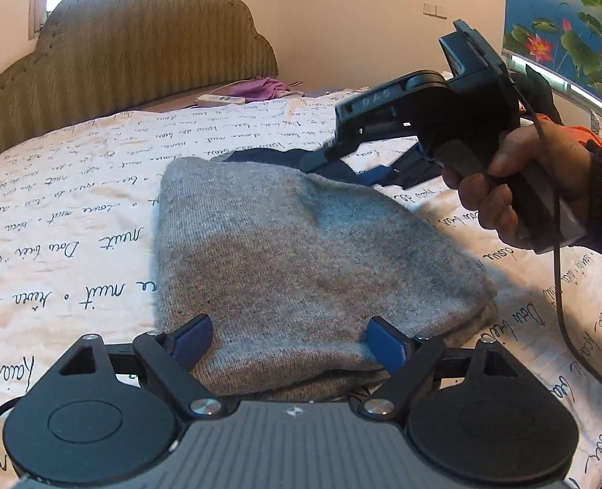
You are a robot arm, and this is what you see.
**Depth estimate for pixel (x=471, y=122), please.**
Approximately 165 mm

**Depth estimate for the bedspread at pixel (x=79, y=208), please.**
Approximately 246 mm

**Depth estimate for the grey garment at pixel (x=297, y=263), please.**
Approximately 164 mm

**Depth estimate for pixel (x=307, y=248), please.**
Approximately 172 mm

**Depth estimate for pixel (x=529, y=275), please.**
Approximately 216 mm

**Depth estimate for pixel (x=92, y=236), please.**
Approximately 211 mm

